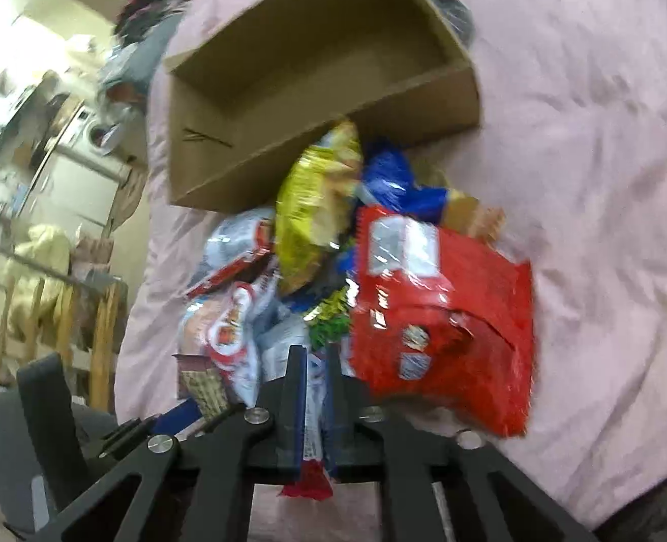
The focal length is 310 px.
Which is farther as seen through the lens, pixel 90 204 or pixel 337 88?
pixel 90 204

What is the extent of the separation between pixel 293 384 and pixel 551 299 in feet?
0.501

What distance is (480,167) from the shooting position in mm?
202

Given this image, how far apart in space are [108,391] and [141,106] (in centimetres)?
130.8

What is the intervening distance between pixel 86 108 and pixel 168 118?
300.6 cm

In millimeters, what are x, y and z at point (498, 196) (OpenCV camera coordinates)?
(114, -51, 189)

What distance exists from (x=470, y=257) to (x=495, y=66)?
0.214m

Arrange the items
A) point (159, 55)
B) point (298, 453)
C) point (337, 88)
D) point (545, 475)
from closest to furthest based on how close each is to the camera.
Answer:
point (298, 453), point (545, 475), point (337, 88), point (159, 55)

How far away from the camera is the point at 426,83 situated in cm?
15.8

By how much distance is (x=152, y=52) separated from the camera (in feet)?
1.562

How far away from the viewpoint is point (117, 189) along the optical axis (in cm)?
222.5

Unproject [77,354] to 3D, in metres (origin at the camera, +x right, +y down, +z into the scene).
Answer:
(-1.347, 0.442, 1.199)

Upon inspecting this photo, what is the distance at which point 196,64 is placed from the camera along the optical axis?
0.263 metres

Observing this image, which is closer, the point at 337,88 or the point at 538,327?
the point at 538,327

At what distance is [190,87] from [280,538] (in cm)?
44.5

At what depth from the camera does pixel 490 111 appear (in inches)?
8.19

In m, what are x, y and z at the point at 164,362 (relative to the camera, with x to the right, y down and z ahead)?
(-0.189, 0.104, 0.305)

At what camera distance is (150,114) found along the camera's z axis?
1.521ft

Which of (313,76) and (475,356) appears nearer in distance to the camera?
(475,356)

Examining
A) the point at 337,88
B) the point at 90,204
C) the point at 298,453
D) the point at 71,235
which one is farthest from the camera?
the point at 90,204

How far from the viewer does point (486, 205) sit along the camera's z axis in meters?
0.192

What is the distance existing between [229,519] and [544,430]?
0.165m

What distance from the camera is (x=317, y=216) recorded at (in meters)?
0.173
